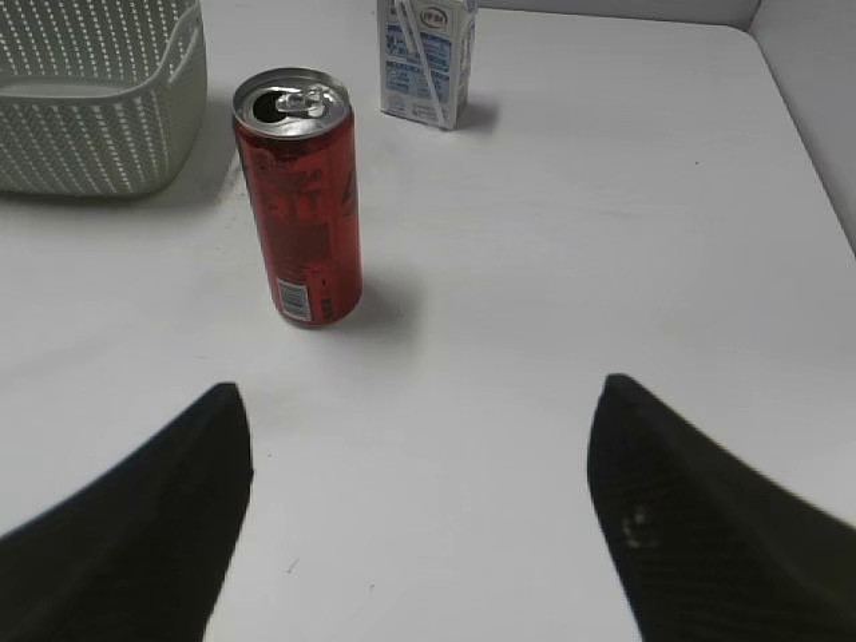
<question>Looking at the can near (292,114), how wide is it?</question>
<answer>About 0.051 m across.</answer>
